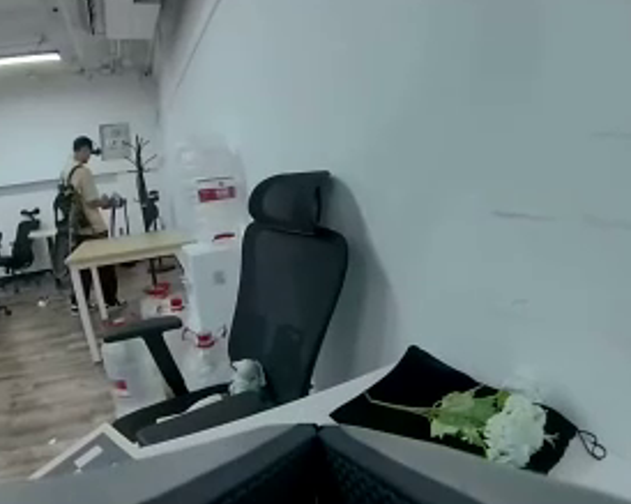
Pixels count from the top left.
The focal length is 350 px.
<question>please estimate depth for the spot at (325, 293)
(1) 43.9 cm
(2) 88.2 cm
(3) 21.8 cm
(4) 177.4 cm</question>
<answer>2</answer>
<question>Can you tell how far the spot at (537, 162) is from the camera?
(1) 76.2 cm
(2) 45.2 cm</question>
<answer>2</answer>
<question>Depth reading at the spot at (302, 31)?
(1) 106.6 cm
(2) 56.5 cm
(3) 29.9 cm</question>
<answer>1</answer>
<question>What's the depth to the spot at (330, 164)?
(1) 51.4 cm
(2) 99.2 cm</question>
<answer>2</answer>
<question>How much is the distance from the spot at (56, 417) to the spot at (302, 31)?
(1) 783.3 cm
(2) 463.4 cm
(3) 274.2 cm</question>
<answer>3</answer>
